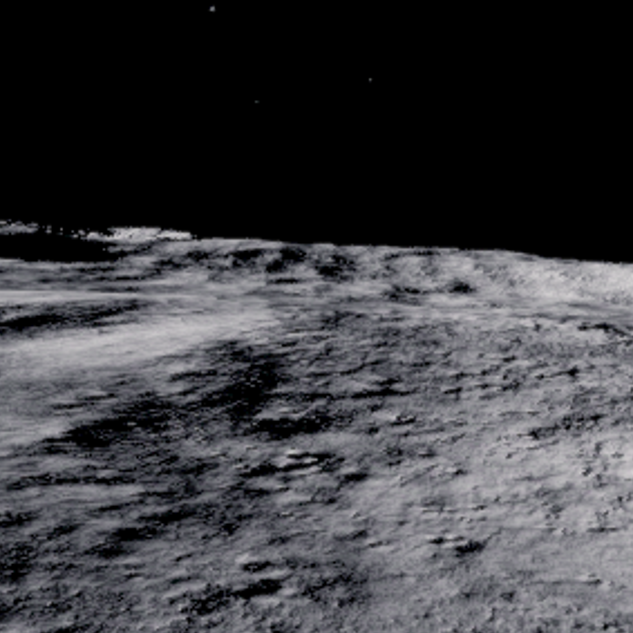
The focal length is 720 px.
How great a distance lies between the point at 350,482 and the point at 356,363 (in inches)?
584

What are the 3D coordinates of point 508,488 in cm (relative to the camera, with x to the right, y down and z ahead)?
(470, 432, 2036)

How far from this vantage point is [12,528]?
1308 centimetres

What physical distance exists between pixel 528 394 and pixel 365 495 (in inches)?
573

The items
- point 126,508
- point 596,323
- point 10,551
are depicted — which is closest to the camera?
point 10,551

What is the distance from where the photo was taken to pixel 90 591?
11.2 m

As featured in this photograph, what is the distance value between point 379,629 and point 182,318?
36.0m

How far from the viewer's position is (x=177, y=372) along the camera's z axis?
29281 mm

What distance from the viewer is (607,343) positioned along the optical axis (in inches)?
1829

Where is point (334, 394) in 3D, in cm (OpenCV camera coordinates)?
(42, 288, 2824)

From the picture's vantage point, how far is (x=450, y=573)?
14457mm

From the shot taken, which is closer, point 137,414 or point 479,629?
point 479,629

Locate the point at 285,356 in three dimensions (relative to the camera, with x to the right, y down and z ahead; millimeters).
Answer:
(-1729, 1820, 34181)

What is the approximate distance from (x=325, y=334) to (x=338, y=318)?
8.06 metres

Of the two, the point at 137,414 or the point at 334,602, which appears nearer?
the point at 334,602

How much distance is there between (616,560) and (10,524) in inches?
469

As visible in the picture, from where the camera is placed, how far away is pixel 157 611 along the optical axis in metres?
11.0

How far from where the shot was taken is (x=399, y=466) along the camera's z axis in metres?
21.1

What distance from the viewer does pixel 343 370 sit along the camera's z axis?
106 ft

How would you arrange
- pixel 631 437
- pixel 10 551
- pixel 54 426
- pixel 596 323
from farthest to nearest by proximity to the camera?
1. pixel 596 323
2. pixel 631 437
3. pixel 54 426
4. pixel 10 551

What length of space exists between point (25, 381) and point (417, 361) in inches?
722

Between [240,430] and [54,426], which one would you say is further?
[240,430]

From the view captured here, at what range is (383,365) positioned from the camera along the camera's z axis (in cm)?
3409
